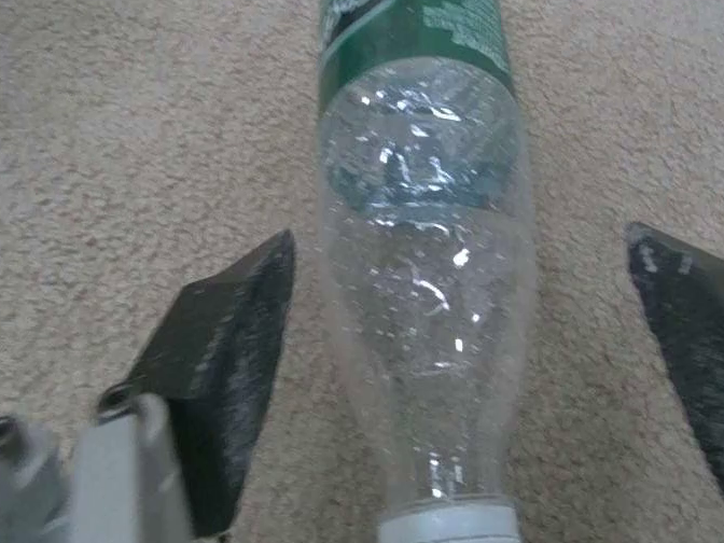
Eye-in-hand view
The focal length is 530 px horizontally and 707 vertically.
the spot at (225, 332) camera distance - 0.09 m
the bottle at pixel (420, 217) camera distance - 0.12 m
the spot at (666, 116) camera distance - 0.19 m
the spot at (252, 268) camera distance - 0.10 m
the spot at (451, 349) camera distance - 0.11 m
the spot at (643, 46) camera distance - 0.20 m
